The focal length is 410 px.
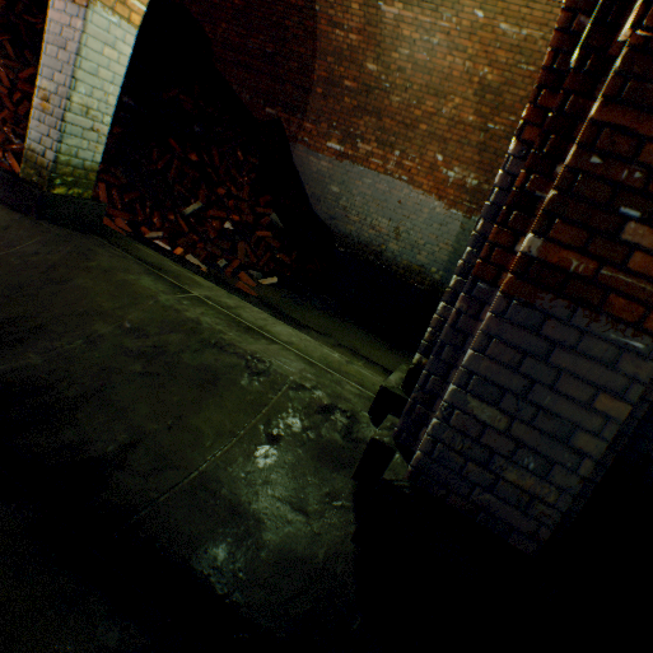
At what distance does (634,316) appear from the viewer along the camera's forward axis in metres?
1.53

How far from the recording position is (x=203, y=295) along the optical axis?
356 centimetres

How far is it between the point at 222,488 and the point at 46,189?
11.0 ft

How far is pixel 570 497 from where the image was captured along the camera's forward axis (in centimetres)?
173

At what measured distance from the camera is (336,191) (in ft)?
25.8

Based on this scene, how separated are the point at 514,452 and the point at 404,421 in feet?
2.09

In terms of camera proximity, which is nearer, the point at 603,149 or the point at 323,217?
the point at 603,149

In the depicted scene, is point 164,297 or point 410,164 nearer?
point 164,297

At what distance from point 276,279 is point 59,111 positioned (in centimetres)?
345

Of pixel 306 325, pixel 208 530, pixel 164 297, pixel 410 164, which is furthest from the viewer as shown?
pixel 410 164

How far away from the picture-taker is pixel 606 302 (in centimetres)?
156

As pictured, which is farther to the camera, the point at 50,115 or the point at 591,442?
the point at 50,115

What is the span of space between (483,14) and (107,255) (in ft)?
18.7

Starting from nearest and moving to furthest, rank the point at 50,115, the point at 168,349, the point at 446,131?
the point at 168,349 < the point at 50,115 < the point at 446,131

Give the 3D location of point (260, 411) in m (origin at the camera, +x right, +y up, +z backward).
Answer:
(-0.40, -0.52, -2.59)

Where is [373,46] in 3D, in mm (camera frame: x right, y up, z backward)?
(806, 4738, -6579)

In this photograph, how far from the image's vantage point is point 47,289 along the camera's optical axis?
309 centimetres

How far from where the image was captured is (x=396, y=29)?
616 cm

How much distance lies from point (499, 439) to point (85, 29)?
4342 mm

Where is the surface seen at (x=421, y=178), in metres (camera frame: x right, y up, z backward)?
(1.75, 2.69, -7.15)

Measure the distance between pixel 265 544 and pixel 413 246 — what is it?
631cm

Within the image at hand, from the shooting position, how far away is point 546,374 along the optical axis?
169 cm

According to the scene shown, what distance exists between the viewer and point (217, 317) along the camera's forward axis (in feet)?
10.6
